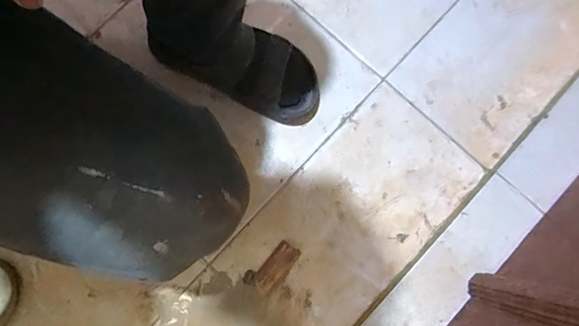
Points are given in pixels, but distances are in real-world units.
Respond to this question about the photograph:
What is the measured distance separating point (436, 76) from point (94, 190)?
565 mm

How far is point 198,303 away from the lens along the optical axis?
2.117 ft

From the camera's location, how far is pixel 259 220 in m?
0.666

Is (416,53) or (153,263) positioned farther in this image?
(416,53)

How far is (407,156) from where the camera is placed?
686 mm

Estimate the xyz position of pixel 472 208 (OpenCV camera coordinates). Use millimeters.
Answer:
(274, 68, 647)

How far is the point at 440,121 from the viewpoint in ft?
2.289

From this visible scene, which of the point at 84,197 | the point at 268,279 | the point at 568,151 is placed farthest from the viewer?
the point at 568,151

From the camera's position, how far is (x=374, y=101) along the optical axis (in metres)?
0.699

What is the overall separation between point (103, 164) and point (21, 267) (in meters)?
0.421

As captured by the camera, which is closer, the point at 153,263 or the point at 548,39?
the point at 153,263

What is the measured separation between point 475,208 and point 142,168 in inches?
19.49

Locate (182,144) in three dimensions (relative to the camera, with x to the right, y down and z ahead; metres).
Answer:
(-0.097, -0.016, 0.392)

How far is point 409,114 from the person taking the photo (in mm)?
701

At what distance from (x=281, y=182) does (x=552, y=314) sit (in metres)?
0.386

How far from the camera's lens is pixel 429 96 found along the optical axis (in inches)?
27.59

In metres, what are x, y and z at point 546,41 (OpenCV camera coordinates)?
(0.434, -0.205, 0.732)

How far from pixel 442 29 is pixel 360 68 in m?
0.160

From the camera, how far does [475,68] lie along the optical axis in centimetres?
72.2

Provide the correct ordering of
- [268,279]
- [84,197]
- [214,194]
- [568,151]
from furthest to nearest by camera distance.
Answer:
[568,151], [268,279], [214,194], [84,197]

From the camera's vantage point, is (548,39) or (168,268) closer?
(168,268)

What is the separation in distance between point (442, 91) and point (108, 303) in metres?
0.617

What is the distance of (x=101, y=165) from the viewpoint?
0.351m
